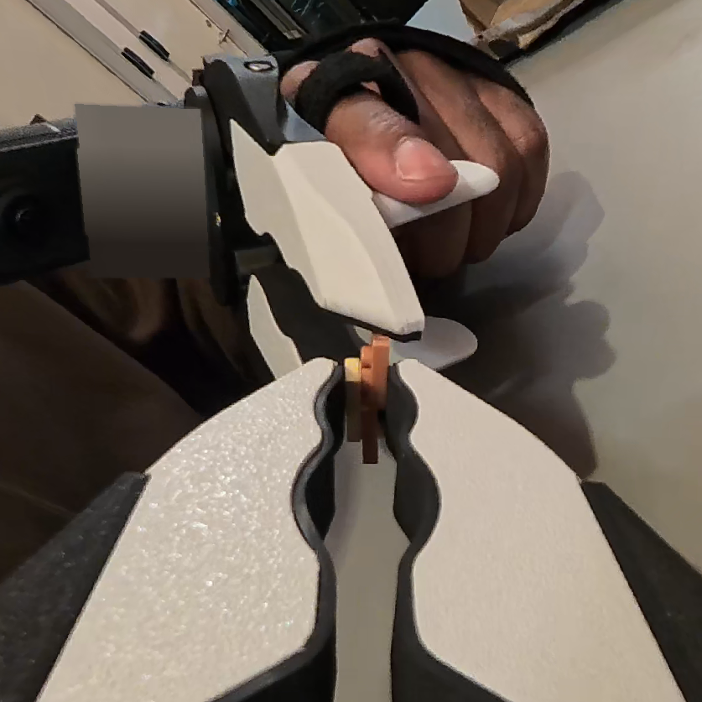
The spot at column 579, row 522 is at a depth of 3.4 in.
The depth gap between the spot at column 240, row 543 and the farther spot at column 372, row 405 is 2.0 in.
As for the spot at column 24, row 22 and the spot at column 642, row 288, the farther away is the spot at column 24, row 22.
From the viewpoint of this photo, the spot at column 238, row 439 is 4.0 in away.
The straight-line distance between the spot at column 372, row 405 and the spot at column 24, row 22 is 132.7 in.
